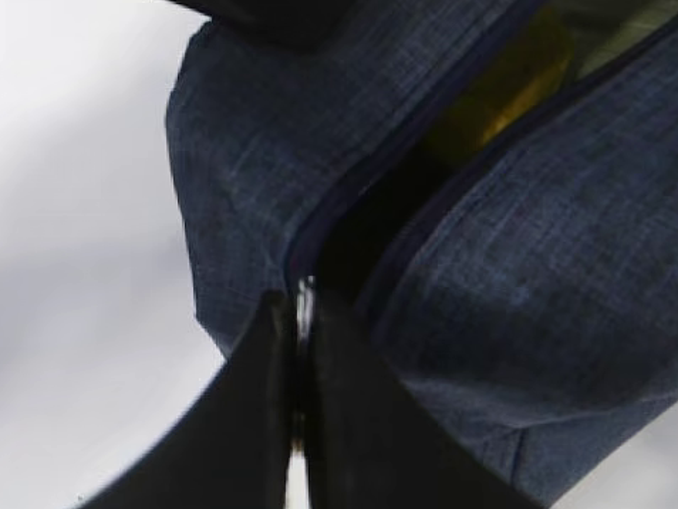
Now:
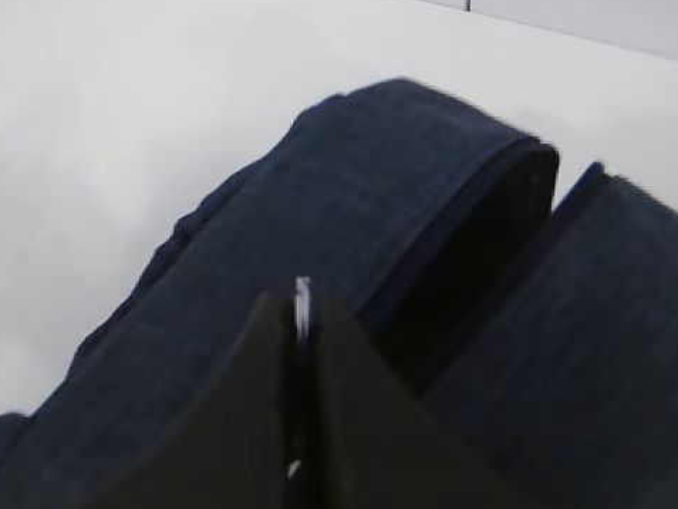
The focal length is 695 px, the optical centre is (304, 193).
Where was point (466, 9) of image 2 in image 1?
out of view
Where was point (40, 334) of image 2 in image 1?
[154, 26]
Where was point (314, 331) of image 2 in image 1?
on the gripper
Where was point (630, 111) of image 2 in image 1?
out of view
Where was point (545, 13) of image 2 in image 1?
out of view
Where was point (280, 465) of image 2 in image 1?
on the gripper
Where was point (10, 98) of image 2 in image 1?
out of view
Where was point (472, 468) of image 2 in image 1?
on the gripper
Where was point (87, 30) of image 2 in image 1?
out of view
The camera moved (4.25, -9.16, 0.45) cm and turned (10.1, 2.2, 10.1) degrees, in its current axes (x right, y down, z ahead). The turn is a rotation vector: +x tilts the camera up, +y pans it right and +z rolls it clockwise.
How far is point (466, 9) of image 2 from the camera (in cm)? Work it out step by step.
Match in image 1: out of view, so can't triangulate
Depth by eye ≈ 51.8 cm
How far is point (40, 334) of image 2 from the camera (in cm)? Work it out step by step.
Match in image 1: (154, 26)
Lens distortion: small
Without the rotation = (154, 26) rotated by (-10.1, -2.2, -10.1) degrees = (114, 181)
Disparity in y = 181 - 334 = -153 px
Pixels from centre = 181 - 193 = -12 px
Depth = (focal length × move down - pixels from centre × move ahead) / disparity = (695 × (-9.16) - (-12) × 0.45) / (-153) = (-6366.2 - (-5.4)) / (-153) = -6360.8 / (-153) = 41.6 cm
